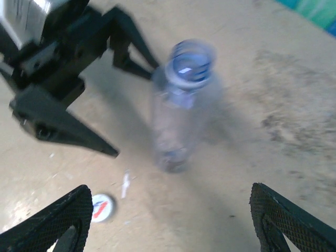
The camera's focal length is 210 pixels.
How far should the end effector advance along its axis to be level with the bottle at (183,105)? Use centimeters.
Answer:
Looks like 7 centimeters.
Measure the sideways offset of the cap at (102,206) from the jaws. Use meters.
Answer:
Roughly 0.08 meters to the left for the cap at (102,206).
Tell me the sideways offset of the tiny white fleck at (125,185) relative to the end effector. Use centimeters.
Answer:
For the tiny white fleck at (125,185): 6 centimeters to the left.
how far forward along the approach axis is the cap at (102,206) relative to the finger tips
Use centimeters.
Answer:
10 centimeters ahead.
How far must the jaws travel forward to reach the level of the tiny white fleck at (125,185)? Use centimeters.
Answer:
13 centimeters more.
